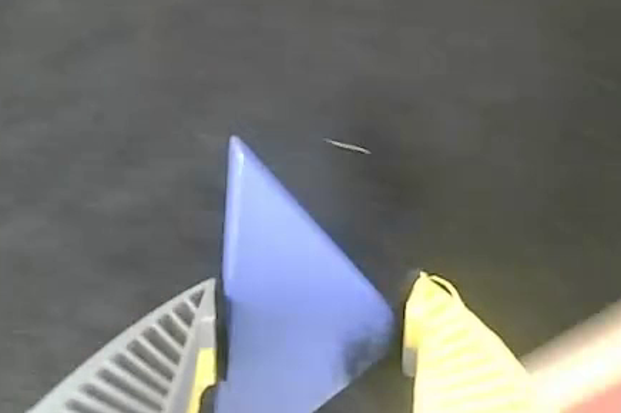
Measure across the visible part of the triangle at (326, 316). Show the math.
Actual size ≈ 3.7 cm
Edge pixels: (224, 311), (393, 320)
Apparent size = sqrt((393 - 224)^2 + (320 - 311)^2) = 169 px
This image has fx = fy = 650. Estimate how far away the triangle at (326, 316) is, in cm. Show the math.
Depth = focal length * actual size / apparent size = 650 * 3.7 / 169 = 14.2 cm
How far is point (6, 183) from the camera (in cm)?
16.1
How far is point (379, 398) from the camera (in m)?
0.192
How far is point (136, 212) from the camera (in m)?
0.166
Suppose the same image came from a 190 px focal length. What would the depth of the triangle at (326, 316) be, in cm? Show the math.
Depth = focal length * actual size / apparent size = 190 * 3.7 / 169 = 4.2 cm
